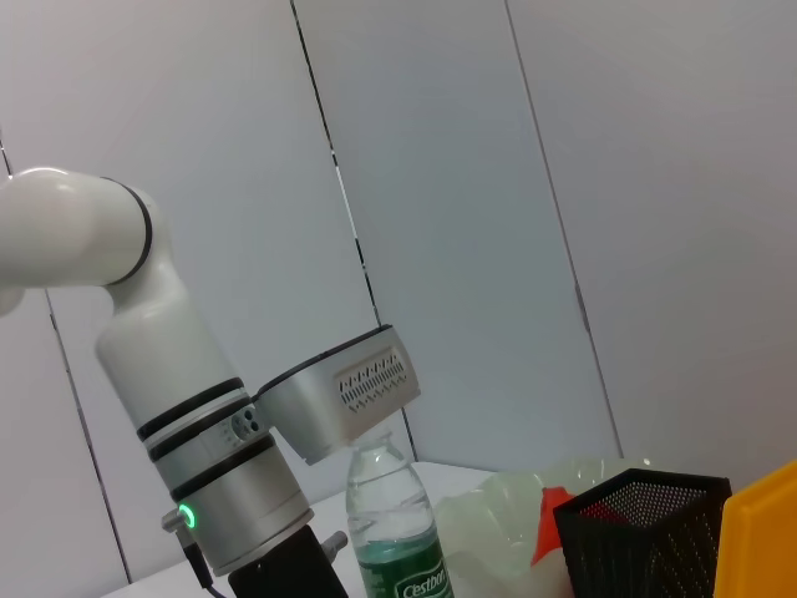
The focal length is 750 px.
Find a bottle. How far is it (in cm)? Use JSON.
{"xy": [389, 507], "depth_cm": 50.8}
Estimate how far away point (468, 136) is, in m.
0.812
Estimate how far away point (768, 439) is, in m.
0.603
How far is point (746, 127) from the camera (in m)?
0.553
